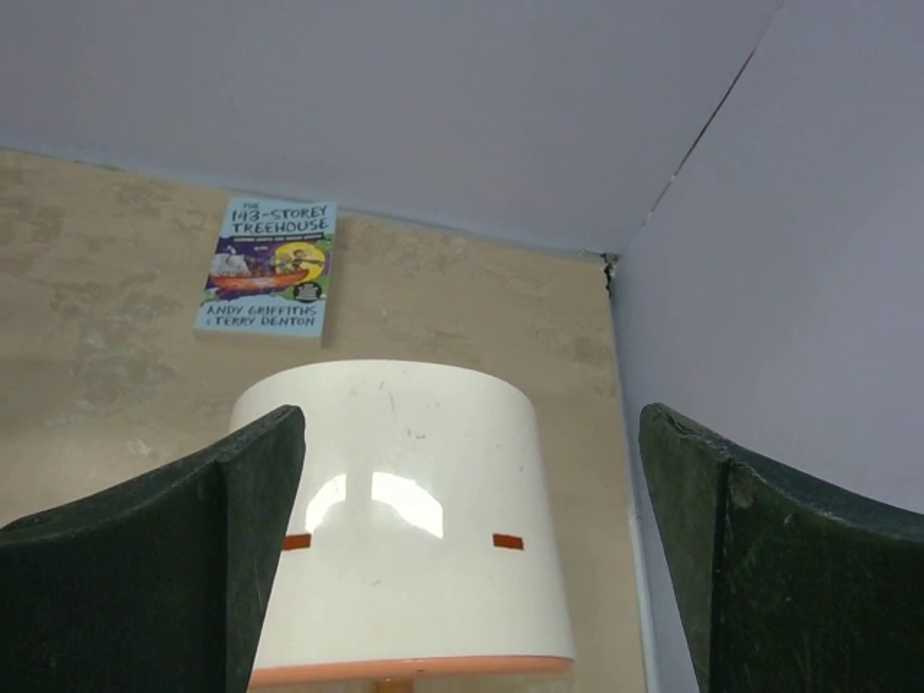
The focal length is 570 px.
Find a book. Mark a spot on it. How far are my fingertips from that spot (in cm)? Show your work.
Where the fingertips would meet: pixel (467, 414), depth ≈ 15.0 cm
Book: pixel (267, 282), depth ≈ 62.9 cm
Forward = object depth − fingertip depth = 62.9 − 15.0 = 47.9 cm
Right of the fingertips ≈ -22.6 cm
Down from the fingertips ≈ -9.6 cm
Distance = √(forward² + right² + down²) = √(47.9² + (-22.6)² + (-9.6)²) = 53.8 cm
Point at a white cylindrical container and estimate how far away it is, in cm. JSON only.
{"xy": [419, 571], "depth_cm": 27.7}
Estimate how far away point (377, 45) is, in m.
0.583
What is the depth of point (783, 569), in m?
0.081
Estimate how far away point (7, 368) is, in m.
0.536
